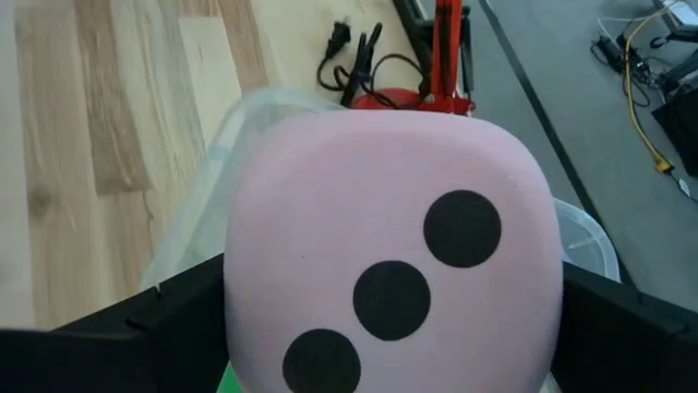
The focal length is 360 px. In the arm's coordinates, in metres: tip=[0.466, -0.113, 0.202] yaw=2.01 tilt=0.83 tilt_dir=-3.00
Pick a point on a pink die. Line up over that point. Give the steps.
Pink die: pixel (394, 265)
Where the gripper would land: (383, 258)
Gap right in the image: about -0.013 m, after correcting for the viewing angle (in raw pixels, the point is right of the landing spot)
Gap up in the image: about -0.011 m
Image right, in the arm's axes = (cos(yaw), sin(yaw)) = (cos(2.01), sin(2.01)) = (-0.425, 0.905)
Image up, in the arm's axes = (-sin(yaw), cos(yaw)) = (-0.905, -0.425)
Move = gap right * image right + gap up * image up = -0.013 * (-0.425, 0.905) + (-0.011) * (-0.905, -0.425) = (0.015, -0.007) m
New position = tip + move = (0.466, -0.113) + (0.015, -0.007) = (0.481, -0.120) m
Distance to move = sqrt(0.015^2 + (-0.007)^2) = 0.017 m
Lined up before moving (within 0.02 m)? 0.017 < 0.02, so yes
